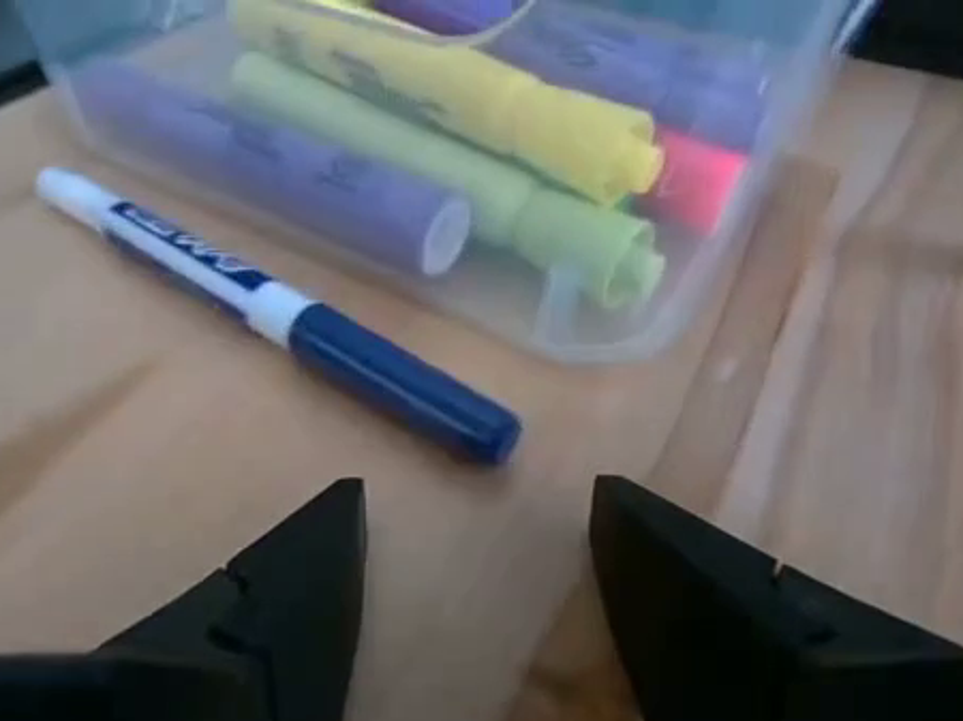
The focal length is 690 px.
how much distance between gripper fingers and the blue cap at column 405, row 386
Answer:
The straight-line distance between the gripper tips and the blue cap at column 405, row 386 is 0.9 in.
